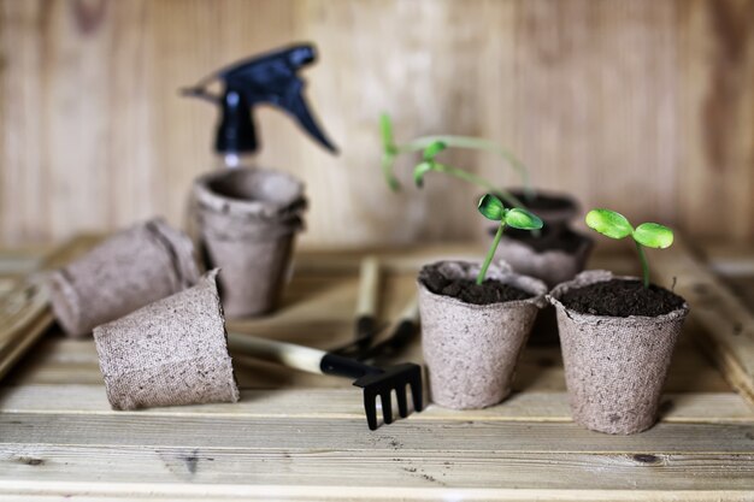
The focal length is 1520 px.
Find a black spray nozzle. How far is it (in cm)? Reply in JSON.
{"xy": [257, 92], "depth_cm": 109.7}
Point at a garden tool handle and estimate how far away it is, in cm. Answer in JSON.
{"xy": [299, 356], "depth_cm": 95.2}
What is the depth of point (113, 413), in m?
0.903
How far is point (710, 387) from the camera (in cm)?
94.5
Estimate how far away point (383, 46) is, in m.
1.232
